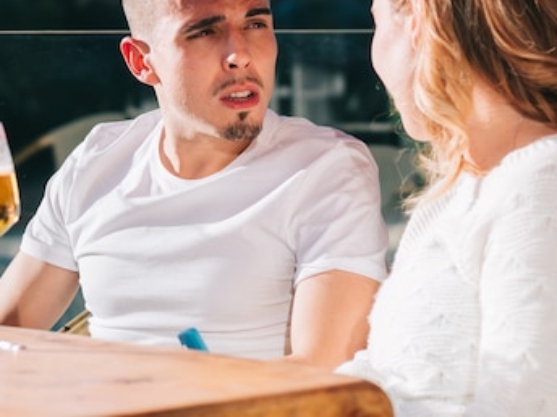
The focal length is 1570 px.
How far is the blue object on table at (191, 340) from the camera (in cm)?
176.2
